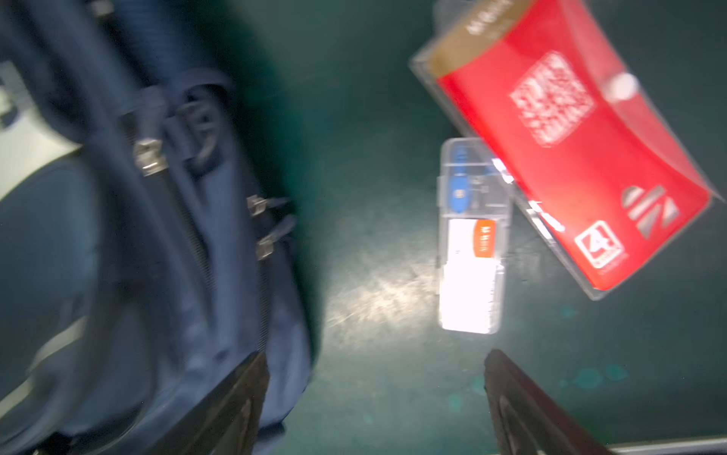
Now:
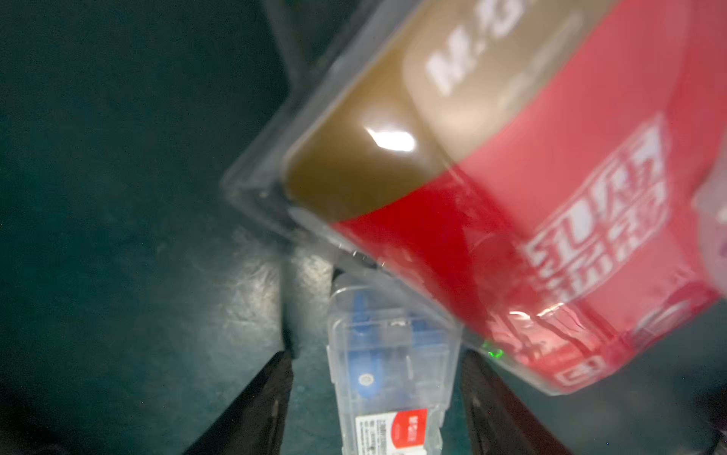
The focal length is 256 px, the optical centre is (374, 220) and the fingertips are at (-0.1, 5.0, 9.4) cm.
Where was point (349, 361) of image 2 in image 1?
[449, 176]
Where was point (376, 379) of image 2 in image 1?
[465, 193]
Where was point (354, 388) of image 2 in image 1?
[451, 200]
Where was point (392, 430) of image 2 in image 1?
[473, 236]
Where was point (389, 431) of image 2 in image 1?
[471, 236]
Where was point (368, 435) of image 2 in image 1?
[457, 237]
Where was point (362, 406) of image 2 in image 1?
[454, 215]
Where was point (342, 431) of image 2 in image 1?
[442, 237]
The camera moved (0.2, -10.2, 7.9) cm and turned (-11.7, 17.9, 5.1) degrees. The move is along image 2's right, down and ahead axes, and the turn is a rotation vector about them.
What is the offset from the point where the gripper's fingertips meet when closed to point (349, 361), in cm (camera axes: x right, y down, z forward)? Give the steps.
In image 1: (449, 176)
Lens distortion: small
Without the rotation = (449, 176) rotated by (11.7, -17.9, -5.1) degrees = (362, 119)
Shift in y = 119 − 361 = -242 px
Pixels from centre = 119 − 220 = -101 px
Depth = (focal length × move down − pixels from centre × move ahead) ÷ shift = (256 × (-10.2) − (-101) × 7.9) ÷ (-242) = (-2611.2 − (-797.9)) ÷ (-242) = -1813.3 ÷ (-242) = 7.5 cm
Right of the camera ≈ -0.7 cm
Down from the camera ≈ 3.9 cm
From the fingertips = (right, down, depth) − fingertips = (-0.7, 3.9, 7.5) − (-0.1, 5.0, 9.4) = (-0.6, -1.1, -1.9) cm
Between the fingers? no
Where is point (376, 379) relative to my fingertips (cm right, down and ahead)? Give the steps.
In image 1: (465, 193)
Lens distortion: small
Without the rotation = (465, 193) rotated by (11.7, -17.9, -5.1) degrees = (378, 137)
Shift in y = 137 − 379 = -242 px
Pixels from centre = 137 − 220 = -83 px
Depth = (focal length × move down − pixels from centre × move ahead) ÷ shift = (256 × (-10.2) − (-83) × 7.9) ÷ (-242) = (-2611.2 − (-655.7)) ÷ (-242) = -1955.5 ÷ (-242) = 8.1 cm
Right of the camera ≈ 0.1 cm
Down from the camera ≈ 4.7 cm
From the fingertips = (right, down, depth) − fingertips = (0.1, 4.7, 8.1) − (-0.1, 5.0, 9.4) = (0.2, -0.3, -1.3) cm
Between the fingers? yes
